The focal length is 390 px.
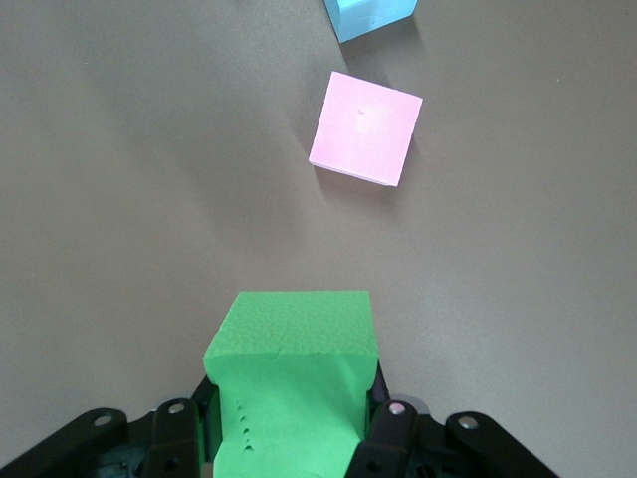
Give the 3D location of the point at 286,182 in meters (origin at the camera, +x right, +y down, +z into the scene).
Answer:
(-0.030, -0.050, 0.321)

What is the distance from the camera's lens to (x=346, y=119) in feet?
0.84

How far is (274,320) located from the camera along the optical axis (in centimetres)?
14.6

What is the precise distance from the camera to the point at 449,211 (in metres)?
0.32

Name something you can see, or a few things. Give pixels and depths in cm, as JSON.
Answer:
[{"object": "green cube", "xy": [289, 383], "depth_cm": 12.6}]

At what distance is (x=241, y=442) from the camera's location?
0.13 meters

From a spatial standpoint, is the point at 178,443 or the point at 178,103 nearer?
the point at 178,443

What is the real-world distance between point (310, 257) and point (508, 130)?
0.19m

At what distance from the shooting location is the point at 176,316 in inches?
13.46

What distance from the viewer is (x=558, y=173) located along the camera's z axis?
12.28 inches

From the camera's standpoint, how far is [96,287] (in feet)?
1.12

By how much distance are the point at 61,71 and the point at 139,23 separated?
0.08 metres

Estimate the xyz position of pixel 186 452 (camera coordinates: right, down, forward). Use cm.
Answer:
(-3.1, 4.8, 8.8)

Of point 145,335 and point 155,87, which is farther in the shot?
point 145,335

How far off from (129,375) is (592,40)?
18.89 inches

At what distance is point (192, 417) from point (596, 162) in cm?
34.7

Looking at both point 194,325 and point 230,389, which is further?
point 194,325

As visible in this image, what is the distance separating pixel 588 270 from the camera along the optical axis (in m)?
0.32
